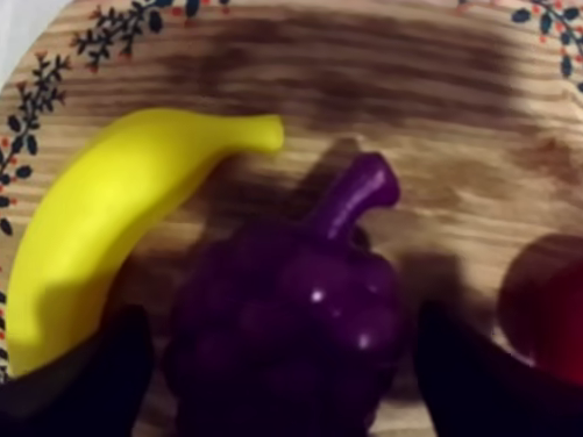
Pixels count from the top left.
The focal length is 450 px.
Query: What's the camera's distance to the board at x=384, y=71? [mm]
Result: That's 135 millimeters.
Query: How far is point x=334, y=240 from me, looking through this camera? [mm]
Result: Roughly 105 millimeters.
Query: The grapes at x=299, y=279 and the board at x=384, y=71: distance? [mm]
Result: Roughly 76 millimeters.
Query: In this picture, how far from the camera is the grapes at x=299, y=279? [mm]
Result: Close to 97 millimeters.
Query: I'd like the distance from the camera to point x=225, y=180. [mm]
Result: Estimated at 145 millimeters.
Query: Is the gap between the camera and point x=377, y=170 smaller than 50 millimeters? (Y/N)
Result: N
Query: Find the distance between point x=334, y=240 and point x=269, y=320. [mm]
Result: 24 millimeters or so.
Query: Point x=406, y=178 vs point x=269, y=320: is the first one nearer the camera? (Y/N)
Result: N
